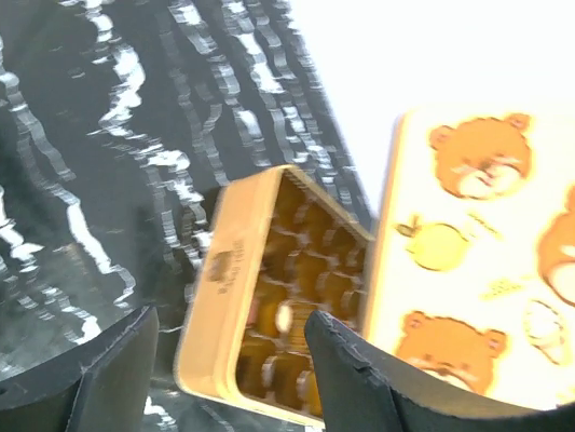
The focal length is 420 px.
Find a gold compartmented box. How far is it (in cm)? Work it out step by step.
Location: (285, 258)
Opposite edges: (248, 410), (312, 182)
Size in the image = √((312 − 248)² + (410 − 182)²) = 237 px
Actual size ≈ 18.3 cm
Distance = focal length × actual size / size in the image = 420 × 18.3 / 237 = 32.4 cm
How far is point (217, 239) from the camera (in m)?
0.312
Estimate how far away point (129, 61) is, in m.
0.300
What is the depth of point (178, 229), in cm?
31.7
